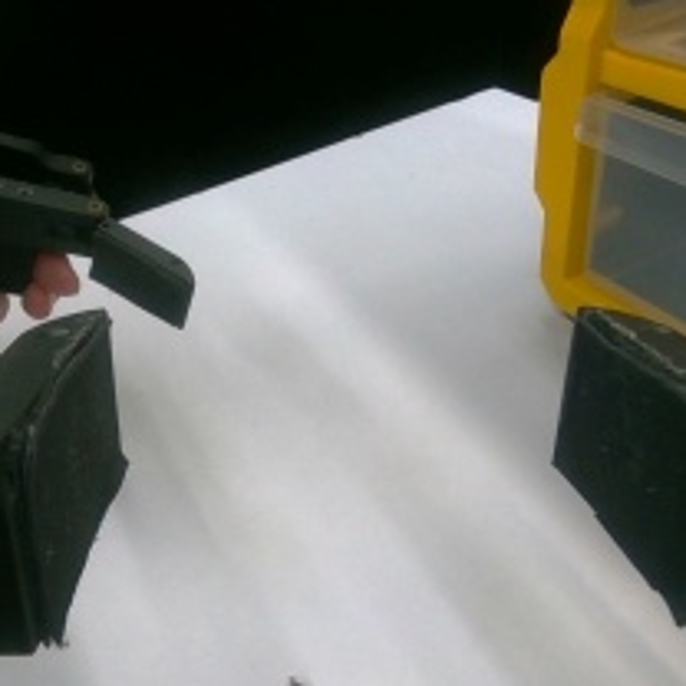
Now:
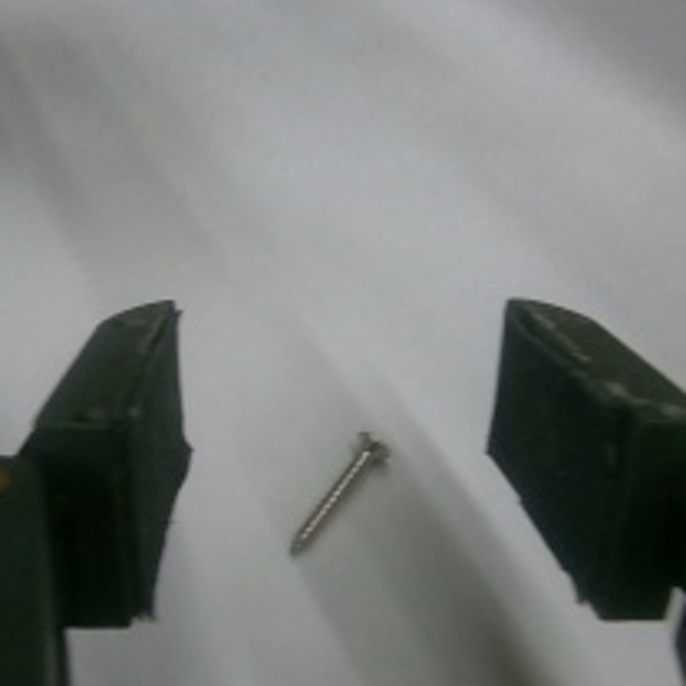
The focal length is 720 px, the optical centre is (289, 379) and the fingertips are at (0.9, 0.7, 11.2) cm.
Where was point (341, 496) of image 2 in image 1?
out of view
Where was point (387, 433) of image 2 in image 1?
[309, 674]
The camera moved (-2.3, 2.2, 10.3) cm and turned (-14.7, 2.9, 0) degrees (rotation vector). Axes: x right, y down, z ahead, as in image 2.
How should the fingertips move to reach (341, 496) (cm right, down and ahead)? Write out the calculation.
Match in image 1: out of view, so can't triangulate
Depth by eye ≈ 12.6 cm
Right of the camera = (x - centre x) · depth / focal length = (341 - 289) · 12.6 / 720 = 0.9 cm
Down from the camera = (y - centre y) · depth / focal length = (496 - 379) · 12.6 / 720 = 2.0 cm
From the fingertips = (right, down, depth) - fingertips = (0.9, 2.0, 12.6) - (0.9, 0.7, 11.2) = (0.0, 1.3, 1.4) cm
Between the fingers? maybe
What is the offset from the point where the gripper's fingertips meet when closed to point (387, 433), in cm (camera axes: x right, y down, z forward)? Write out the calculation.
Match in image 1: (309, 674)
Lens distortion: small
With the camera's turn undone = (309, 674) rotated by (14.7, -2.9, 0) degrees = (272, 475)
Shift in x = 272 - 387 = -115 px
Pixels from centre = 272 - 289 = -17 px
Depth = (focal length · move right - pixels from centre · move ahead) / shift = (720 · (-2.3) - (-17) · 10.3) / (-115) = (-1656 - (-175.1)) / (-115) = -1480.9 / (-115) = 12.9 cm
Right of the camera = (x - centre x) · depth / focal length = (387 - 289) · 12.9 / 720 = 1.8 cm
Down from the camera = (y - centre y) · depth / focal length = (433 - 379) · 12.9 / 720 = 1.0 cm
From the fingertips = (right, down, depth) - fingertips = (1.8, 1.0, 12.9) - (0.9, 0.7, 11.2) = (0.9, 0.3, 1.7) cm
Between the fingers? maybe
